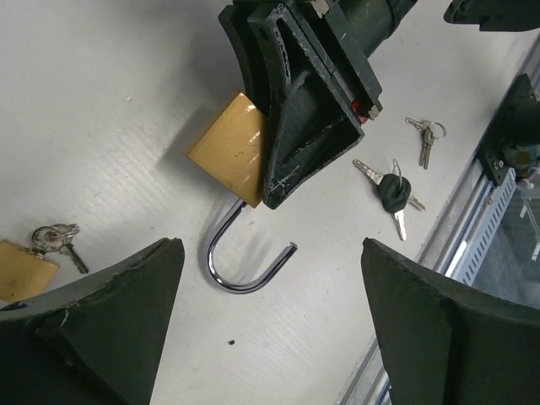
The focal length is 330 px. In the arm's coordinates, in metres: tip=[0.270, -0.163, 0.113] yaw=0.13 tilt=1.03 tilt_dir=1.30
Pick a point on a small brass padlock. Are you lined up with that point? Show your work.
Small brass padlock: pixel (20, 268)
Where the gripper would land if lowered straight down: (197, 235)
Offset right in the image ≈ -0.100 m
Offset up in the image ≈ -0.013 m
Image right, in the arm's axes = (cos(yaw), sin(yaw)) = (cos(0.13), sin(0.13)) = (0.992, 0.130)
Image up, in the arm's axes = (-sin(yaw), cos(yaw)) = (-0.130, 0.992)
Move = offset right × image right + offset up × image up = -0.100 × (0.992, 0.130) + (-0.013) × (-0.130, 0.992) = (-0.098, -0.026) m
Target = tip + move = (0.270, -0.163) + (-0.098, -0.026) = (0.172, -0.189) m
Length of the move = √((-0.098)² + (-0.026)²) = 0.101 m
Lined up (within 0.02 m)? 0.101 ≥ 0.02, so no
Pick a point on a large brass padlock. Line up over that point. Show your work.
Large brass padlock: pixel (229, 148)
Where the gripper would land if lowered straight down: (197, 235)
Offset right in the image ≈ 0.006 m
Offset up in the image ≈ 0.055 m
Image right, in the arm's axes = (cos(yaw), sin(yaw)) = (cos(0.13), sin(0.13)) = (0.992, 0.130)
Image up, in the arm's axes = (-sin(yaw), cos(yaw)) = (-0.130, 0.992)
Move = offset right × image right + offset up × image up = 0.006 × (0.992, 0.130) + 0.055 × (-0.130, 0.992) = (-0.001, 0.055) m
Target = tip + move = (0.270, -0.163) + (-0.001, 0.055) = (0.269, -0.108) m
Length of the move = √((-0.001)² + 0.055²) = 0.055 m
Lined up already (within 0.02 m)? 0.055 ≥ 0.02, so no
